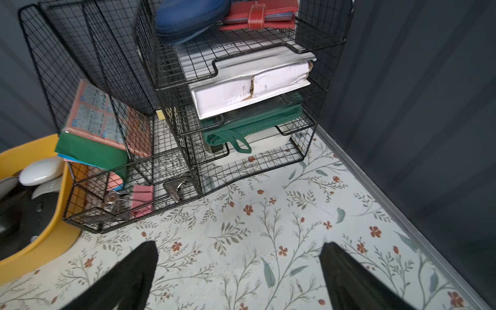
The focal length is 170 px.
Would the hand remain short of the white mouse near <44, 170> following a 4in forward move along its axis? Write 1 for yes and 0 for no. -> 1
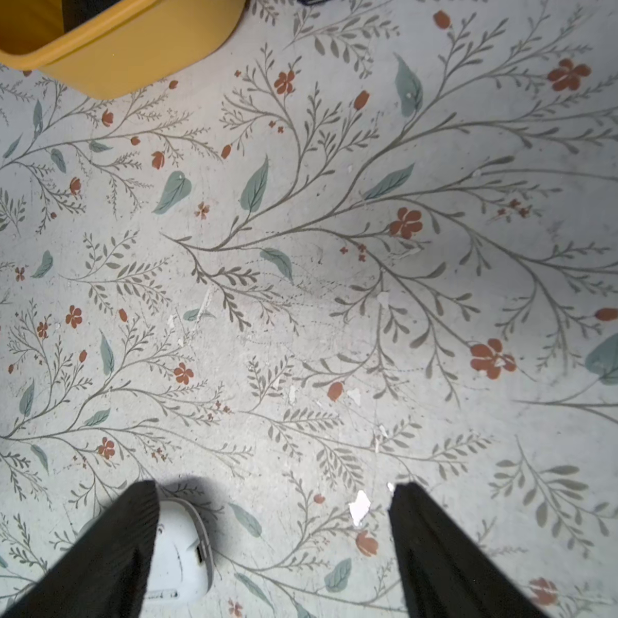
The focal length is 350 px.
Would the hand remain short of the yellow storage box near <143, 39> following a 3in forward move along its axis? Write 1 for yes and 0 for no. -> 1
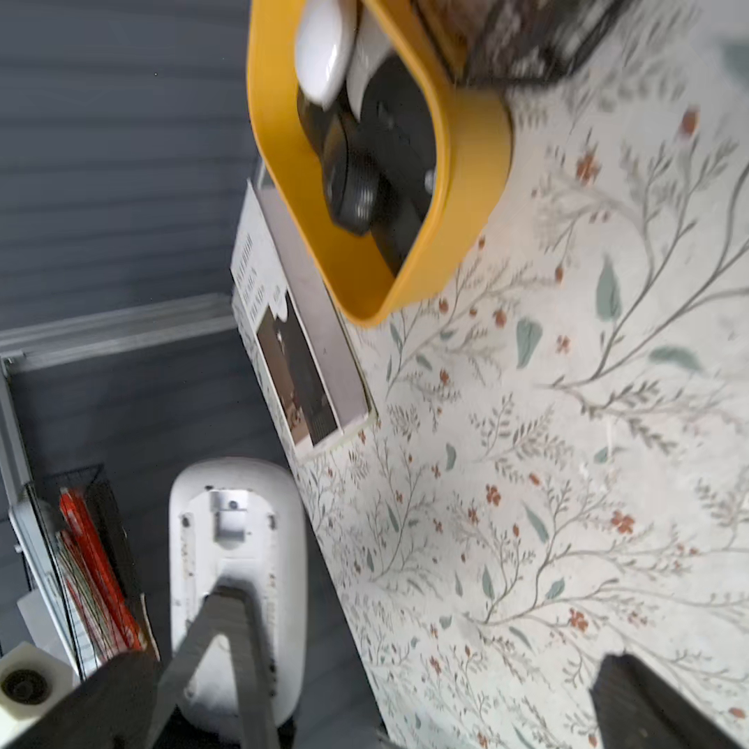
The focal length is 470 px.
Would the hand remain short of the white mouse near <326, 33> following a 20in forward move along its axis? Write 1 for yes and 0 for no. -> 0
